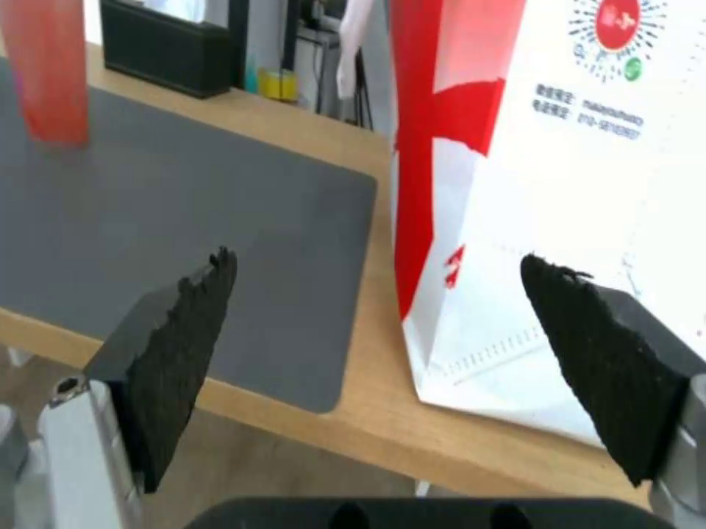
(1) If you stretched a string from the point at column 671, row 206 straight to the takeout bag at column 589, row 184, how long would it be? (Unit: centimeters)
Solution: about 4.3 centimeters
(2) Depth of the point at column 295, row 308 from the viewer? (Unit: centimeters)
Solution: about 29.5 centimeters
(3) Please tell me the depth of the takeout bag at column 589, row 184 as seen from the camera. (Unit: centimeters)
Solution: about 19.2 centimeters
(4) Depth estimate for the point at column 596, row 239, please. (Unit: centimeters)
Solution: about 19.8 centimeters
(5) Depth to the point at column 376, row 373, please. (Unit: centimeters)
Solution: about 26.2 centimeters
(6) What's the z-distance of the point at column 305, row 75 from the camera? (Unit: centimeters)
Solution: about 177.6 centimeters
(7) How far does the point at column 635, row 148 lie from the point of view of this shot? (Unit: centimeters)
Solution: about 18.4 centimeters
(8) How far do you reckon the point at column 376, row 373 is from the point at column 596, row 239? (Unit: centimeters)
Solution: about 15.2 centimeters
